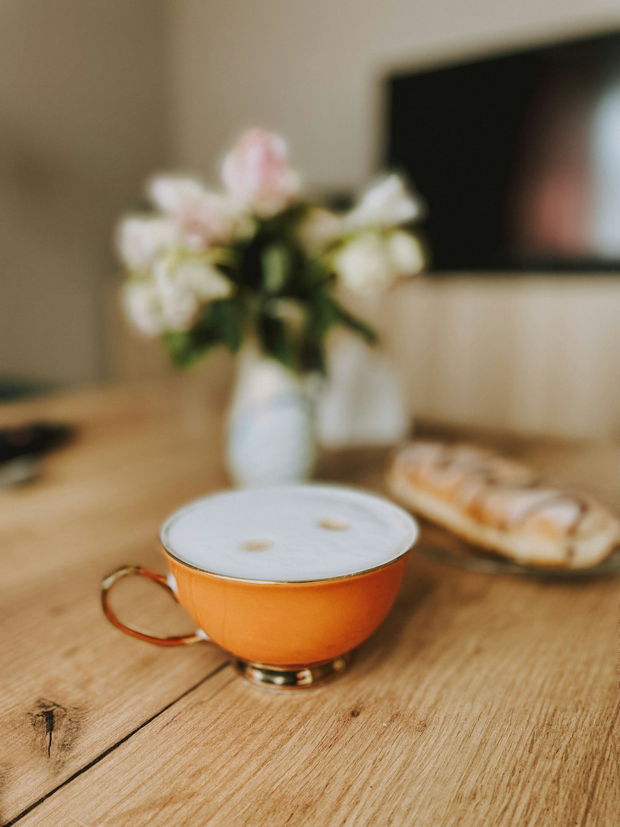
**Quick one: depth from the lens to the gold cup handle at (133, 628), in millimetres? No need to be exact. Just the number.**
336

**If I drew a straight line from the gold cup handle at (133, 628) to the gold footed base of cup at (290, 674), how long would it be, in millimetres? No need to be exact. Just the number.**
67

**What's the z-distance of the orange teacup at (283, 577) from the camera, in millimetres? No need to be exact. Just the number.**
300

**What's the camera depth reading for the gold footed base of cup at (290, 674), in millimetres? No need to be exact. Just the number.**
328

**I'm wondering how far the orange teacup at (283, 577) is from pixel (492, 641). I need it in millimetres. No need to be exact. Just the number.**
122

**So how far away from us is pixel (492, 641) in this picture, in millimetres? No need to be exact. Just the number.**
368

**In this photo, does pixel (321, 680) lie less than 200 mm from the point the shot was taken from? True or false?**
false

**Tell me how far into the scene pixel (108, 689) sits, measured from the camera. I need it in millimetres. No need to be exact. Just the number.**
331

